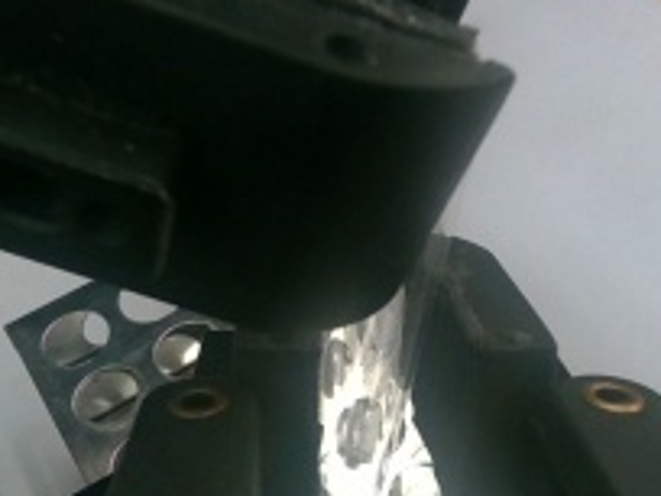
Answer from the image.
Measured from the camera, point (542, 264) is 30 cm away.
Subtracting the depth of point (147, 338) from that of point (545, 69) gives 21 cm.
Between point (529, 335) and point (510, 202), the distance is 24 cm.
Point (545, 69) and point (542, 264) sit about 14 cm from each other.
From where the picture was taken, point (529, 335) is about 9 cm away.
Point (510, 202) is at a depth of 32 cm.
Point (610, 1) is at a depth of 44 cm.
